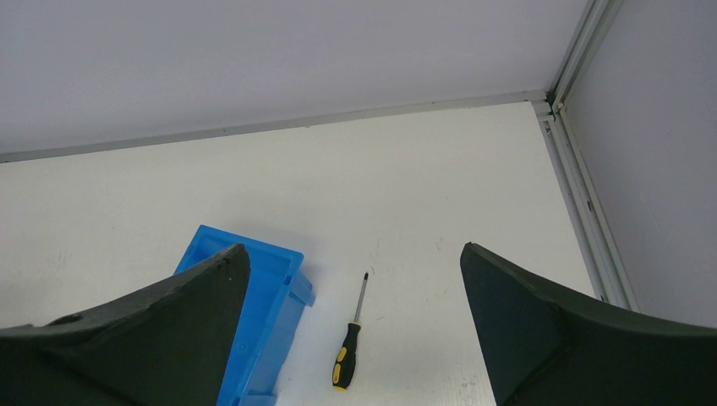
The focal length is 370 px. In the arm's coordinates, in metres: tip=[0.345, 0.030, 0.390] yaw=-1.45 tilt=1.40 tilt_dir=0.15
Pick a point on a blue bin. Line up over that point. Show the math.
Blue bin: at (277, 298)
Going straight down, the gripper lands at: (399, 360)
Error right in the picture ≈ -0.131 m
Error up in the picture ≈ 0.056 m
Picture right, in the arm's axes = (cos(yaw), sin(yaw)) = (cos(-1.45), sin(-1.45)) = (0.121, -0.993)
Picture up, in the arm's axes = (-sin(yaw), cos(yaw)) = (0.993, 0.121)
Move = error right × picture right + error up × picture up = -0.131 × (0.121, -0.993) + 0.056 × (0.993, 0.121) = (0.040, 0.137) m
Goal = tip + move = (0.345, 0.030) + (0.040, 0.137) = (0.385, 0.167) m
Distance to move = √(0.040² + 0.137²) = 0.143 m
Already lined up (within 0.02 m)? 0.143 ≥ 0.02, so no
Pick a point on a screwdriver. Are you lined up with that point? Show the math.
Screwdriver: at (344, 365)
Going straight down, the gripper lands at: (399, 360)
Error right in the picture ≈ -0.068 m
Error up in the picture ≈ -0.008 m
Picture right, in the arm's axes = (cos(yaw), sin(yaw)) = (cos(-1.45), sin(-1.45)) = (0.121, -0.993)
Picture up, in the arm's axes = (-sin(yaw), cos(yaw)) = (0.993, 0.121)
Move = error right × picture right + error up × picture up = -0.068 × (0.121, -0.993) + (-0.008) × (0.993, 0.121) = (-0.016, 0.067) m
Goal = tip + move = (0.345, 0.030) + (-0.016, 0.067) = (0.329, 0.097) m
Distance to move = √((-0.016)² + 0.067²) = 0.069 m
Lined up (within 0.02 m)? 0.069 ≥ 0.02, so no
